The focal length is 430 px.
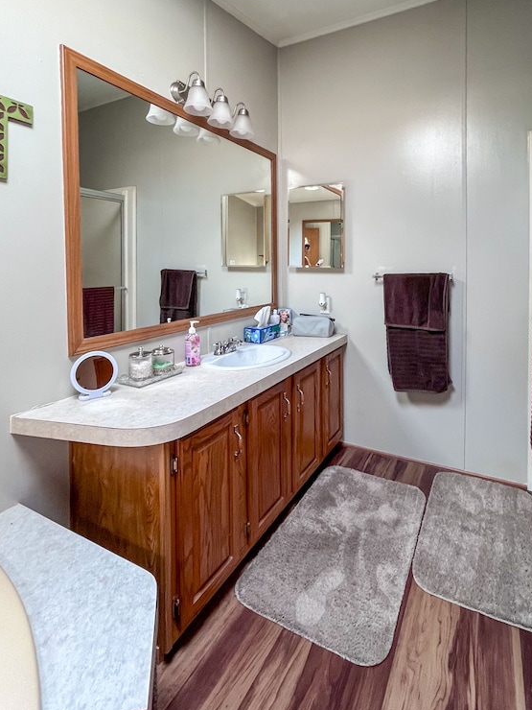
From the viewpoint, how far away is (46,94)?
150 cm

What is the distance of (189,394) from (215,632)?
2.80 feet

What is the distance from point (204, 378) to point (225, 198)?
1192 millimetres

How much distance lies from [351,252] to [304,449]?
4.32 feet

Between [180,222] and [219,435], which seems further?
[180,222]

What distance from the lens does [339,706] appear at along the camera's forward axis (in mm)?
1269

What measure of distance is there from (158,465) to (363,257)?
78.2 inches

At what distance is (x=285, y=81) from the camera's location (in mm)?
2894

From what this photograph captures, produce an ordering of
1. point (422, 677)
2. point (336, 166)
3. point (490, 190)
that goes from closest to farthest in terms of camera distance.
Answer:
point (422, 677) → point (490, 190) → point (336, 166)

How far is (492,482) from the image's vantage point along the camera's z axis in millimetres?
2517

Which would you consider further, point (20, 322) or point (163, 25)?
point (163, 25)

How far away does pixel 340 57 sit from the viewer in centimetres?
271

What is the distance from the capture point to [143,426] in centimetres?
127

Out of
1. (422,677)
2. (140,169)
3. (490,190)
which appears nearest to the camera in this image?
(422,677)

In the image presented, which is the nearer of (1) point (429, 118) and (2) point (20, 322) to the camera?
(2) point (20, 322)

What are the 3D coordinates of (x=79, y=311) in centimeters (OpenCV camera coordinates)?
(-70, -17, 164)

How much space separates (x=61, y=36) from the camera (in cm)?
154

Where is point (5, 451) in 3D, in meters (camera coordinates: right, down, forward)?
(-0.86, 0.32, 1.43)

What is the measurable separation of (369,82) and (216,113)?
3.64 feet

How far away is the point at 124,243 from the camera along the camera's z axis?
184 cm

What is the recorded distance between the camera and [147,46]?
187 cm

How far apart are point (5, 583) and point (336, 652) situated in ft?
3.47

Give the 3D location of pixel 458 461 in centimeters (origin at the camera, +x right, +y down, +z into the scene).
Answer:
(120, 66, 265)
